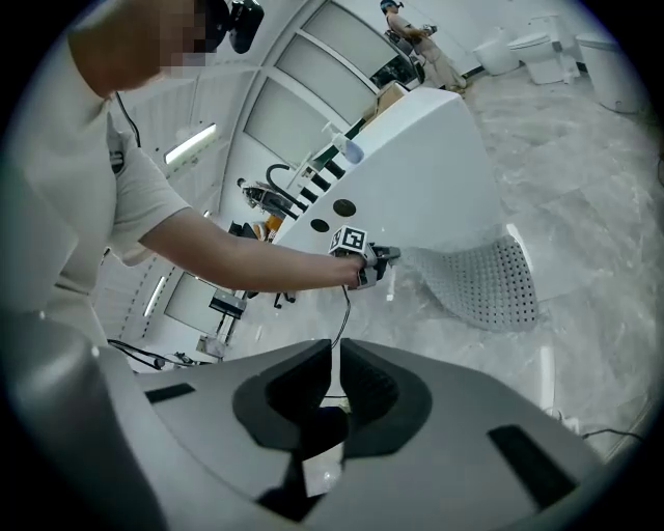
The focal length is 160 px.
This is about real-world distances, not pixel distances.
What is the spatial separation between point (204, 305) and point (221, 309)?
1161 mm

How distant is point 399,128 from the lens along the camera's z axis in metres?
0.382

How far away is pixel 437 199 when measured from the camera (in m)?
0.527

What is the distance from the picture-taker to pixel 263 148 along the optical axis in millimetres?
3236

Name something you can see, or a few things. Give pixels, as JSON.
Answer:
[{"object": "bath mat", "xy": [482, 279]}]

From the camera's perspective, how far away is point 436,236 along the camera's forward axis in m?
0.699

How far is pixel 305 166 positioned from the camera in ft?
9.990

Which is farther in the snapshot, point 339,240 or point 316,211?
point 316,211

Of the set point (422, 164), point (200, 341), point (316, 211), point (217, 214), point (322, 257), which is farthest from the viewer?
point (217, 214)

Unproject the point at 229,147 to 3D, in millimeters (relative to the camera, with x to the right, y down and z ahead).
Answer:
(-2854, -3195, 3181)

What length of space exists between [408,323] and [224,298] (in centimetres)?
525.1

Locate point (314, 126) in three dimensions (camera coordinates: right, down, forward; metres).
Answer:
(-0.435, -2.991, 2.694)

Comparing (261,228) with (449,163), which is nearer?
(449,163)

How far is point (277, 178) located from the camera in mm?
3969

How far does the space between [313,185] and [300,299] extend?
1276mm

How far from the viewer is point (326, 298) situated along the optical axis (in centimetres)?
130.1

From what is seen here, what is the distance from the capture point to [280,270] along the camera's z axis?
1.000ft

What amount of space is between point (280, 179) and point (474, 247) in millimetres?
4682
